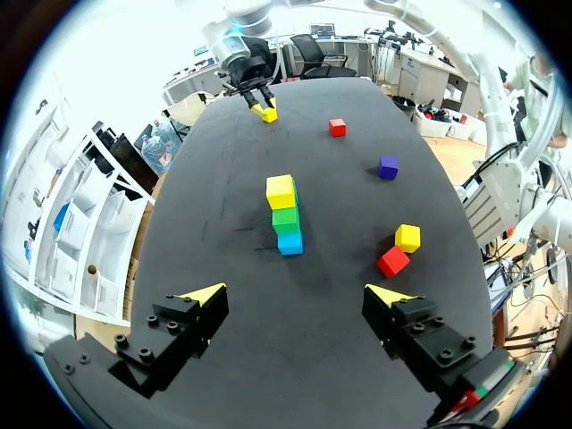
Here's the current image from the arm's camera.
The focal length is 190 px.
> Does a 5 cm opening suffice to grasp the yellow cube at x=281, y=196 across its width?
Yes
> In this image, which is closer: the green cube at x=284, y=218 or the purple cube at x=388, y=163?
The green cube
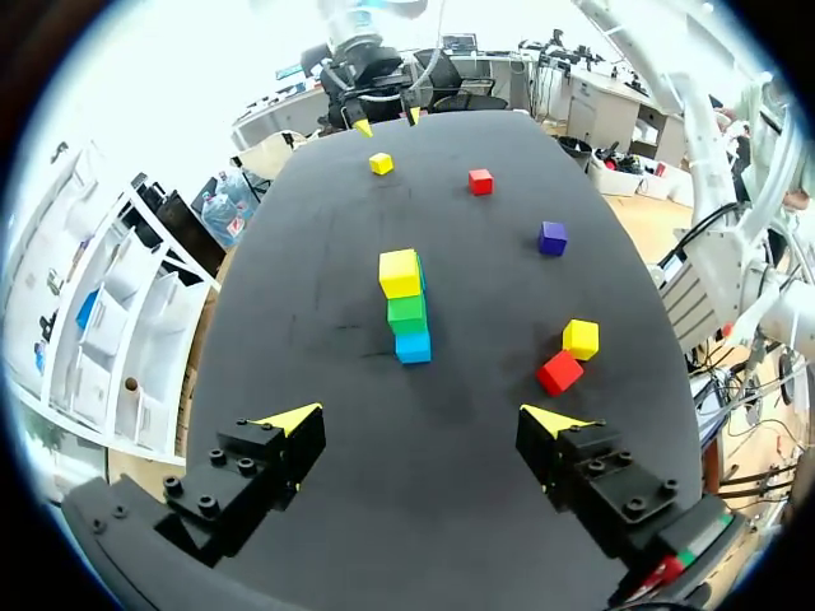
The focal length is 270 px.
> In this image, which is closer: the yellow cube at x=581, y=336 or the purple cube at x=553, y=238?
The yellow cube
